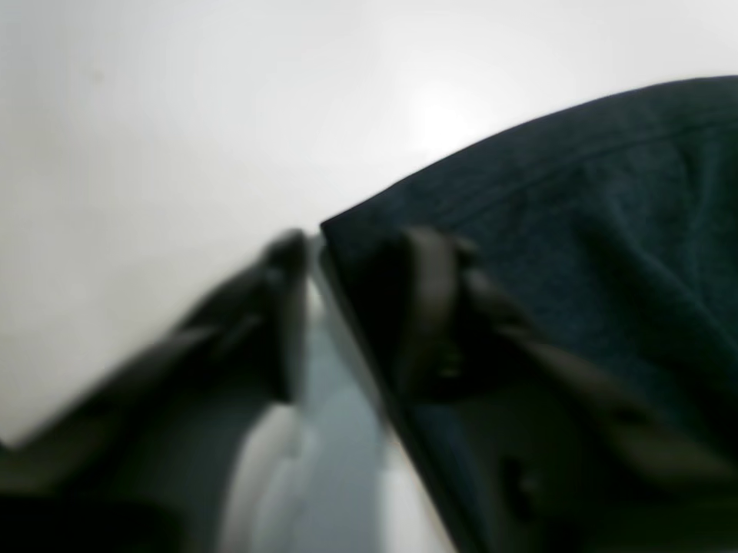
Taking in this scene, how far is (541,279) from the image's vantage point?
0.427ft

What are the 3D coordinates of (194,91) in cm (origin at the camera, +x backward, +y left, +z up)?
(-12.1, 5.1, 5.4)

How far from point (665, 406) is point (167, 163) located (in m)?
0.168

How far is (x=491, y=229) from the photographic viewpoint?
5.05 inches

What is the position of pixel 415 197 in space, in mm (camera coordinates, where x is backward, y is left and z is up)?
(-126, -14, 24)

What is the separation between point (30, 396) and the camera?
0.102m

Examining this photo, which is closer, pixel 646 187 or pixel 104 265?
pixel 104 265

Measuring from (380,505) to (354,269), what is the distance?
0.223 ft

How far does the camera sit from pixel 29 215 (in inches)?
4.22

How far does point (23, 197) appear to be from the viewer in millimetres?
107

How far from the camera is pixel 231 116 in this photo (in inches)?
4.81

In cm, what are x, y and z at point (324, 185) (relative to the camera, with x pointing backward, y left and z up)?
(-12.5, 1.4, 2.7)

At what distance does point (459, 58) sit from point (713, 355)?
0.125 m

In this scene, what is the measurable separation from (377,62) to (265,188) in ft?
0.183

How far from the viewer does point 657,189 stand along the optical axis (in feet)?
0.463

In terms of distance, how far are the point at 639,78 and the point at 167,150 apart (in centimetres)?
16.6

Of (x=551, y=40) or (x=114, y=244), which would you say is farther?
(x=551, y=40)

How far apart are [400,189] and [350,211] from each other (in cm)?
1.7

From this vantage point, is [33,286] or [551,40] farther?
[551,40]

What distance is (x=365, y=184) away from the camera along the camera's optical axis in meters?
0.128

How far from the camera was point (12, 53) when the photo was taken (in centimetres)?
11.1
